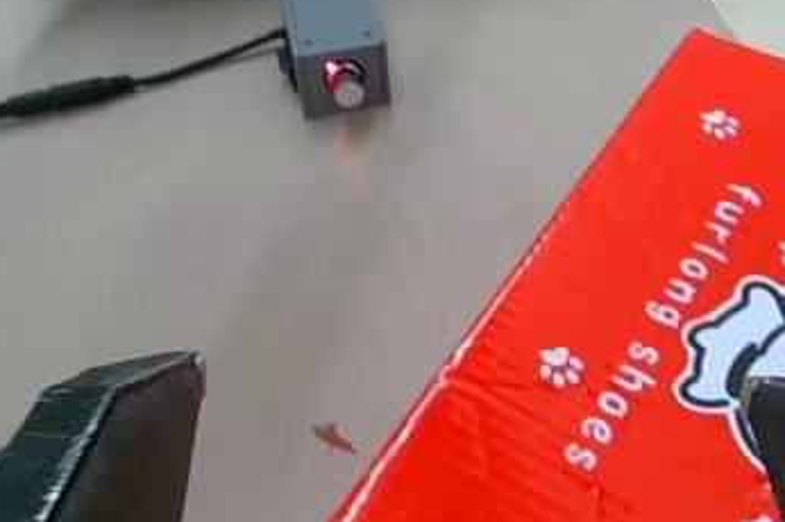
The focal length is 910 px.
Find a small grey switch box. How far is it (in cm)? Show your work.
Position in the image: (334, 32)
Edges: (287, 44), (384, 30)
Span in pixels = √((384 − 287)² + (44 − 30)²) = 98 px
Real span ≈ 3.9 cm
Distance from the camera = focal length × real span / span in pixels = 910 × 3.9 / 98 = 36.2 cm
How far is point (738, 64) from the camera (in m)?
0.265
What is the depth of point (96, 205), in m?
0.356
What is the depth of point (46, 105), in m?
0.380
